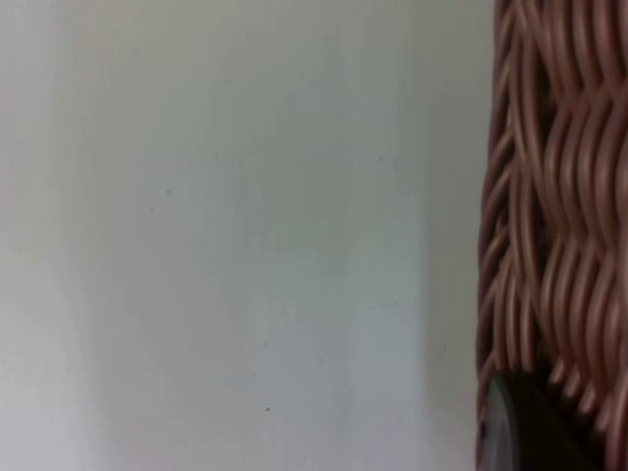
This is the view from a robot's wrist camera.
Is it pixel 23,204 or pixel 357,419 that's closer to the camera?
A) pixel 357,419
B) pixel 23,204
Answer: B
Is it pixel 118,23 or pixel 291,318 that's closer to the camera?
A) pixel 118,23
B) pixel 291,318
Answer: A
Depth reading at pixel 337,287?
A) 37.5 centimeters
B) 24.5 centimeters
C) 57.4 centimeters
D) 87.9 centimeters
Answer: B
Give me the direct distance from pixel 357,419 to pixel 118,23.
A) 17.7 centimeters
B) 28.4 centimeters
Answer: A
